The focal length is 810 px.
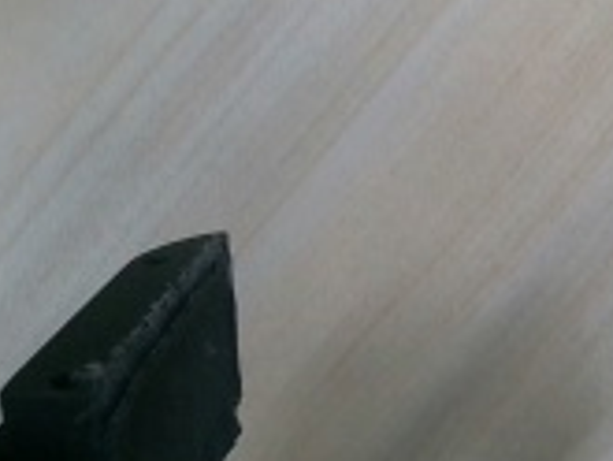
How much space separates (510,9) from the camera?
144 millimetres

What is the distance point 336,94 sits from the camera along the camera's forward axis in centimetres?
14.4

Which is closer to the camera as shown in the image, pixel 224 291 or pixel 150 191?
pixel 224 291

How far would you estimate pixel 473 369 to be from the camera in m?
0.135

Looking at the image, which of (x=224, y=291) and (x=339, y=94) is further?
(x=339, y=94)

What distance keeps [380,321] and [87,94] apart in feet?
0.209

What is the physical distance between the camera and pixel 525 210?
5.43 inches

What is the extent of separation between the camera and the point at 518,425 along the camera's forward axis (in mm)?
132

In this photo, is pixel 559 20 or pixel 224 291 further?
pixel 559 20

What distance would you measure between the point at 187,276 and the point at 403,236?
0.191ft

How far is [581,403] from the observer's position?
5.20 inches

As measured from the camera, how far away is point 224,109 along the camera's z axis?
0.145m

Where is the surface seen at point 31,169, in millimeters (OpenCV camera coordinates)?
(-45, -10, 146)

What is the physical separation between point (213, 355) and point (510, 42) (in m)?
0.084

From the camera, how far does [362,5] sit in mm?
146

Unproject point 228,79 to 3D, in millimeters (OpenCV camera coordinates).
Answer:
(-13, -26, 146)

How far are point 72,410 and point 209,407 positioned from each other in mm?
25

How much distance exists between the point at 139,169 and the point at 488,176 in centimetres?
6.0

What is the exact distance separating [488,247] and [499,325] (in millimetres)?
14

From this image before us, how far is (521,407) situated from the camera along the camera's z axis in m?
0.133

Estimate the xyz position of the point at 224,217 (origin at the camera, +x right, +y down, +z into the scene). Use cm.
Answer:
(-1.3, -0.2, 14.2)
